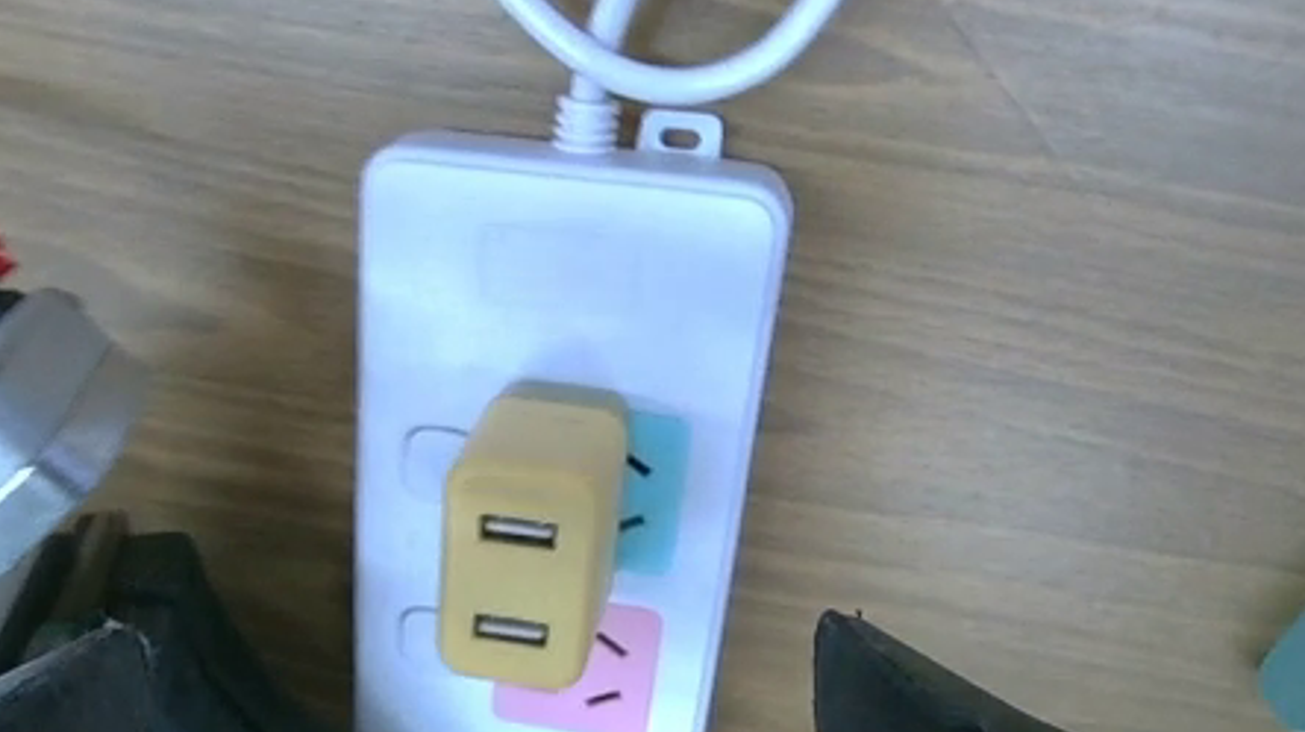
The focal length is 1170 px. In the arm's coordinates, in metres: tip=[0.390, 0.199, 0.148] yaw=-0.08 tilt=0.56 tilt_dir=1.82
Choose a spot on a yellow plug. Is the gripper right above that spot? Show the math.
Yellow plug: pixel (533, 486)
Spot straight below the gripper: (533, 535)
Error right in the picture ≈ 0.000 m
Error up in the picture ≈ 0.008 m
Picture right, in the arm's axes = (cos(yaw), sin(yaw)) = (cos(-0.08), sin(-0.08)) = (0.997, -0.080)
Picture up, in the arm's axes = (-sin(yaw), cos(yaw)) = (0.080, 0.997)
Move = error right × picture right + error up × picture up = 0.000 × (0.997, -0.080) + 0.008 × (0.080, 0.997) = (0.001, 0.008) m
New position = tip + move = (0.390, 0.199) + (0.001, 0.008) = (0.391, 0.207) m
Distance to move = √(0.001² + 0.008²) = 0.008 m
Lined up (within 0.02 m)? 0.008 < 0.02, so yes
